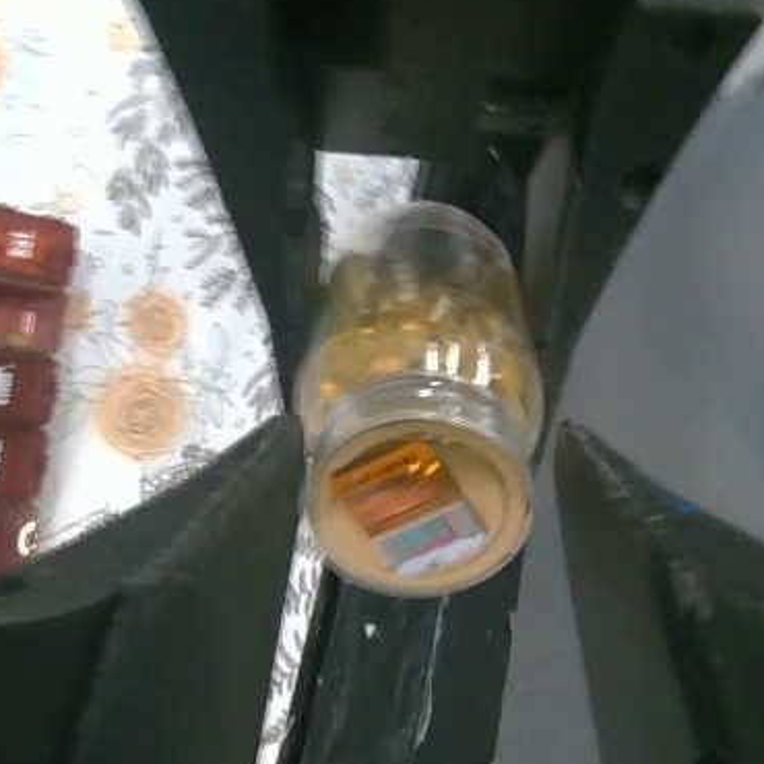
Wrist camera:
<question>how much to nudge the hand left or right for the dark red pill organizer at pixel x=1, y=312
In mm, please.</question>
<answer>left: 169 millimeters</answer>
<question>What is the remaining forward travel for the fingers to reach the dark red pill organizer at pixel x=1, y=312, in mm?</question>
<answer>roughly 126 millimeters</answer>
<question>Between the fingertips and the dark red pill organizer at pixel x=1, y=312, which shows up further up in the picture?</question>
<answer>the dark red pill organizer at pixel x=1, y=312</answer>
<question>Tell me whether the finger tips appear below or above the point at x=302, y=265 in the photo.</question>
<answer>below</answer>
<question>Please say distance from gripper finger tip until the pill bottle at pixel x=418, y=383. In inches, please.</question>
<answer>roughly 0.7 inches</answer>
